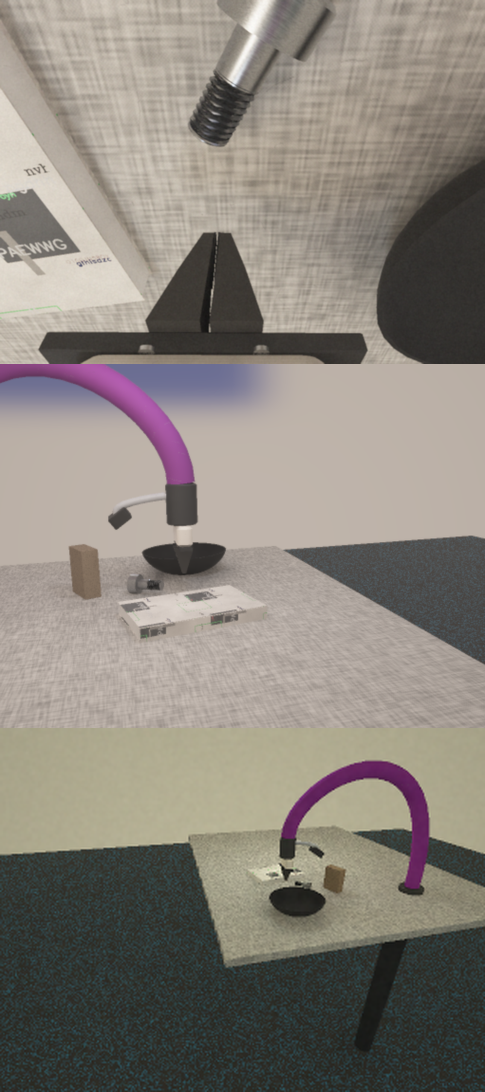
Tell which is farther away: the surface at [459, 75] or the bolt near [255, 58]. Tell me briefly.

Probably the surface at [459, 75].

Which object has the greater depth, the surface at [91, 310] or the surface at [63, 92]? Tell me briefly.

The surface at [91, 310] is more distant.

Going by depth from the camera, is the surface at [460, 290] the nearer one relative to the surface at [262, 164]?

No.

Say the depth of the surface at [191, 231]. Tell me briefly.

It's about 7.7 inches away.

